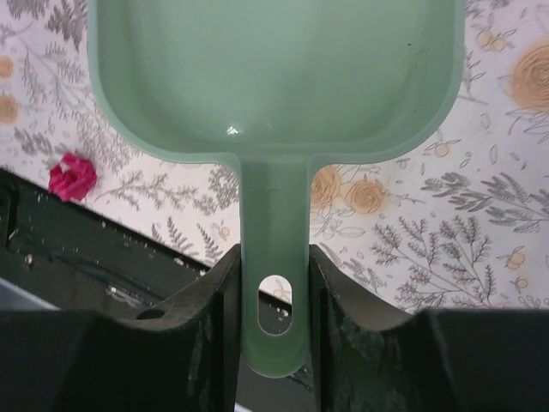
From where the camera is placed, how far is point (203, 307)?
0.080 m

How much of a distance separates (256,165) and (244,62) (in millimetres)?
50

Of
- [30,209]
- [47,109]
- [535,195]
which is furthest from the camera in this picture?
[30,209]

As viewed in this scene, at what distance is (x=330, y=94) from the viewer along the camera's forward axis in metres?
0.143

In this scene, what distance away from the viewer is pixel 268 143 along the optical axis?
14.5cm

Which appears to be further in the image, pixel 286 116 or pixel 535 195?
pixel 535 195

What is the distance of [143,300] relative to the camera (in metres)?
0.339

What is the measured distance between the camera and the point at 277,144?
144 mm

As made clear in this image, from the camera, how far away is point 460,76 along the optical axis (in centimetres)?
11.8

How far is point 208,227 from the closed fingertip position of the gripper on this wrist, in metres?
0.168

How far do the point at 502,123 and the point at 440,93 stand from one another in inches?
5.81

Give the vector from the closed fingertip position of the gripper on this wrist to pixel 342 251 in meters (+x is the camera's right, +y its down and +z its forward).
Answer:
(0.056, 0.015, 0.131)

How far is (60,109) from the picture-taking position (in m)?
0.317

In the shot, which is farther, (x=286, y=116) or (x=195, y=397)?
(x=286, y=116)

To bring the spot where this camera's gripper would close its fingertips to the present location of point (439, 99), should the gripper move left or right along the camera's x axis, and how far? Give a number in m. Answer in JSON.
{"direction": "right", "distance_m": 0.061}

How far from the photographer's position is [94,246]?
34.1 centimetres

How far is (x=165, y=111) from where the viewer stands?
5.73 inches

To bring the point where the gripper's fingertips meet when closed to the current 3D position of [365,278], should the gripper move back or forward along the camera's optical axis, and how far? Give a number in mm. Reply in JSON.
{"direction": "forward", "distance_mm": 131}

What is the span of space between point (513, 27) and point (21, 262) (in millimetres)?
494

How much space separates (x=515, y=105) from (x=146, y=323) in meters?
0.267

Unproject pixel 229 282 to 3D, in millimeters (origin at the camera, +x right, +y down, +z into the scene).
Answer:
(-15, 23, 107)

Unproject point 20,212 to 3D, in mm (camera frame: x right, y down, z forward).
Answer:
(-275, 3, 354)

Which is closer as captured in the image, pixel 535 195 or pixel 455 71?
pixel 455 71

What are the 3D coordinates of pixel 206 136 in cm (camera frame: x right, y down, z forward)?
(-3.1, -3.2, 14.7)

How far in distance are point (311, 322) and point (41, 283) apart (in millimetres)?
364

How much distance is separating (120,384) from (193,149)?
0.096 m

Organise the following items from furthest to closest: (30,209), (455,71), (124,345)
(30,209)
(455,71)
(124,345)
